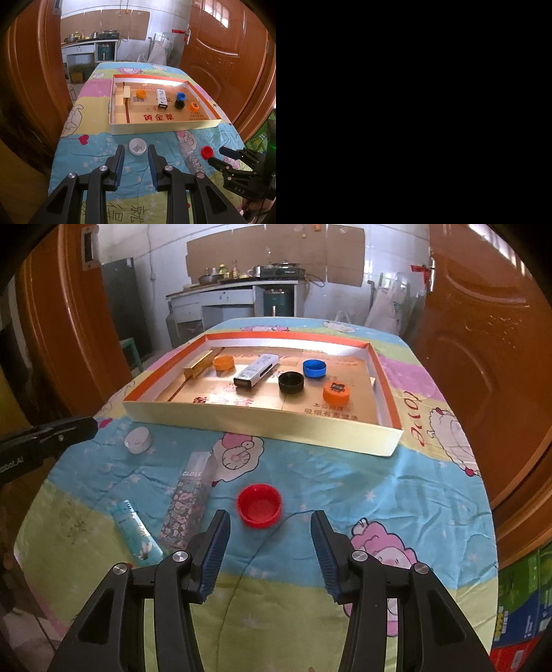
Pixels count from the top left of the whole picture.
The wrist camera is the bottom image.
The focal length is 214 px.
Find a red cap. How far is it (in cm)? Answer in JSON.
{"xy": [259, 505], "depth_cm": 14.6}
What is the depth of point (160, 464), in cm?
17.9
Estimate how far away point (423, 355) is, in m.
0.700
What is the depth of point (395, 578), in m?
0.063
